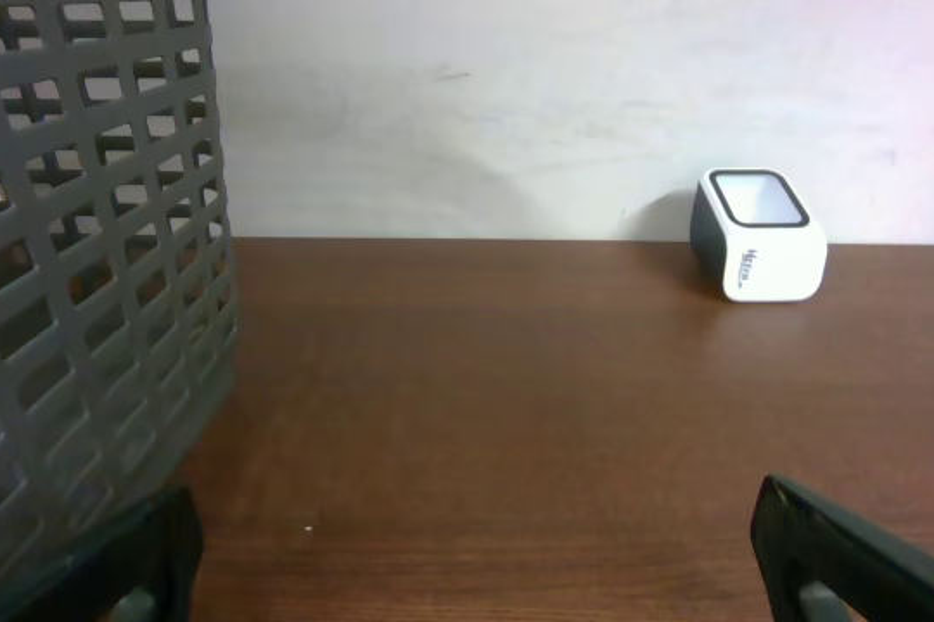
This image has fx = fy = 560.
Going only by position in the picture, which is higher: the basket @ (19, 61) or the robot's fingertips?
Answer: the basket @ (19, 61)
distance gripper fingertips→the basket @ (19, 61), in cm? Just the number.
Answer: 20.5
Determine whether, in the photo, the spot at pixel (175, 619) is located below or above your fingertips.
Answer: below
